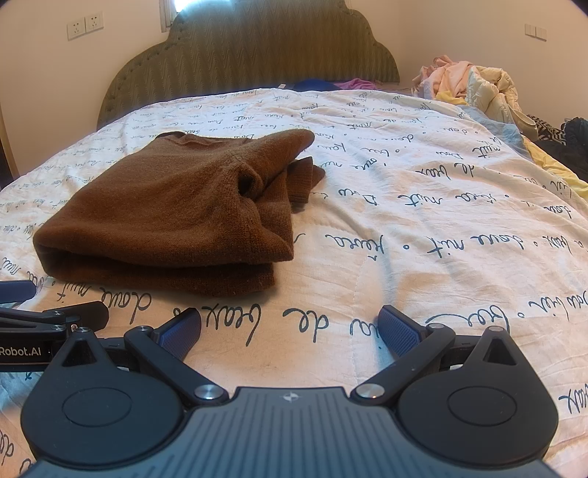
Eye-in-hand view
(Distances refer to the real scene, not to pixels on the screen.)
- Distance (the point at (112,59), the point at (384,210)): 133 cm
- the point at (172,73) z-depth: 100 cm
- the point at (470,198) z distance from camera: 22 cm
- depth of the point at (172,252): 14 cm
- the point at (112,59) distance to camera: 81 cm
